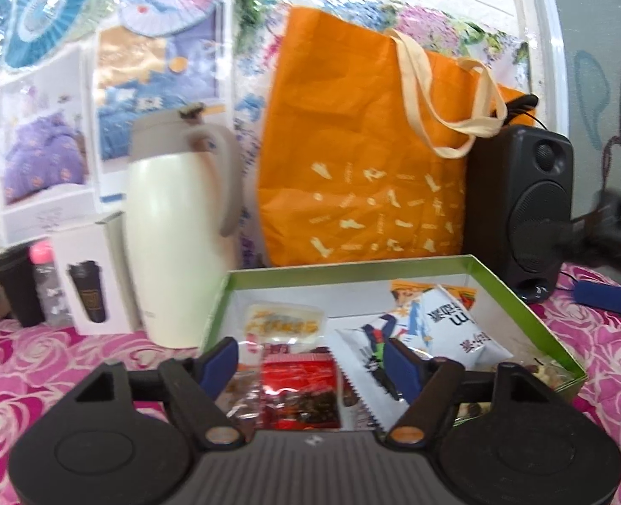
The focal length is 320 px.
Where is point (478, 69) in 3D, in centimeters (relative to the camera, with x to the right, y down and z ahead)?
(22.2, -24.8, 32.7)

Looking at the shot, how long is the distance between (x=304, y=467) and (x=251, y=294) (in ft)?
0.937

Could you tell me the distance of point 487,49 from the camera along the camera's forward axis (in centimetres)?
35.4

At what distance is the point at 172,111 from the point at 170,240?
132 mm

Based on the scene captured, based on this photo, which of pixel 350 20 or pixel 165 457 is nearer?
pixel 165 457

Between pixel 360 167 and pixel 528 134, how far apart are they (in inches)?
7.94

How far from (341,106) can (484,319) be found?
268 millimetres

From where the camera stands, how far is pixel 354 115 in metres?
0.309

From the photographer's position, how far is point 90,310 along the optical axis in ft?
1.047

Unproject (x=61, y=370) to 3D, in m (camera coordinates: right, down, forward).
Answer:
(-0.276, 0.125, 0.248)

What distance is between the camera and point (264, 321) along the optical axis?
20.6 cm

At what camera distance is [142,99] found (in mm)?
334

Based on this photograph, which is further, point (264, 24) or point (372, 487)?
point (264, 24)

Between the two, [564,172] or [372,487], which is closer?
[372,487]

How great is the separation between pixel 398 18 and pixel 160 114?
0.324m

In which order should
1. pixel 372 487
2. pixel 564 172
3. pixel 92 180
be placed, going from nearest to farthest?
pixel 372 487
pixel 564 172
pixel 92 180

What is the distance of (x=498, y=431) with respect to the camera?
0.171 ft

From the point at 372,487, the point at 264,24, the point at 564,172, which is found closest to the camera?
the point at 372,487

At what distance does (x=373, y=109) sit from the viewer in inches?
12.41

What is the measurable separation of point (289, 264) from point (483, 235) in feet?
0.799

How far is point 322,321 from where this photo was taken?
0.725 feet

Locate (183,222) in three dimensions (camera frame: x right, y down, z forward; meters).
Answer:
(-0.125, -0.031, 0.292)

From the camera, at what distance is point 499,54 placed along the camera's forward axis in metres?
0.358
